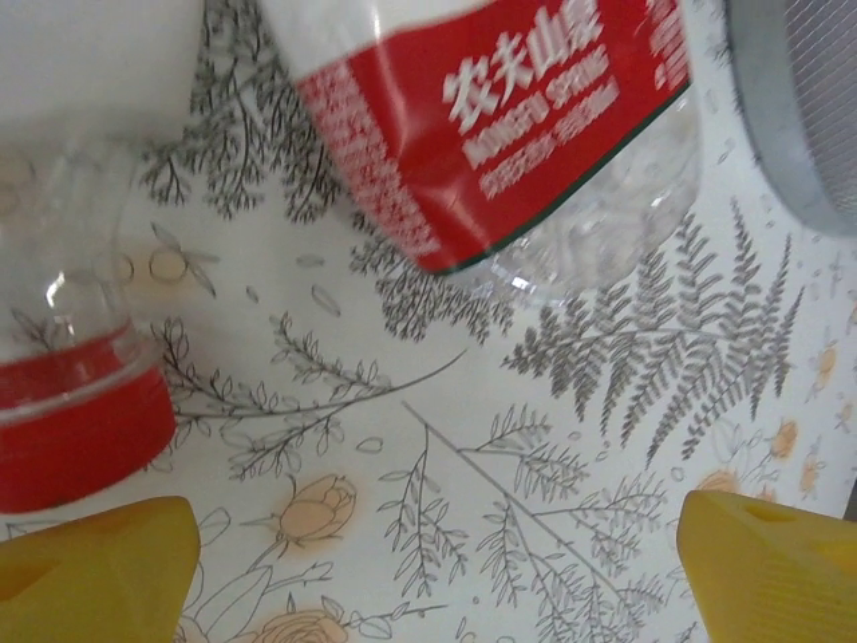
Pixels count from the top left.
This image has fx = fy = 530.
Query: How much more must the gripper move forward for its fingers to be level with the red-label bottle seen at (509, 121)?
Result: Around 0.024 m forward.
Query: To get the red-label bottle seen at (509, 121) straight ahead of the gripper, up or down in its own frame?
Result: The gripper should go up.
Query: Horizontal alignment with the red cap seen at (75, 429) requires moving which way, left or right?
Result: Hmm, left.
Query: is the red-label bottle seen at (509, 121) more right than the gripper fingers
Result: yep
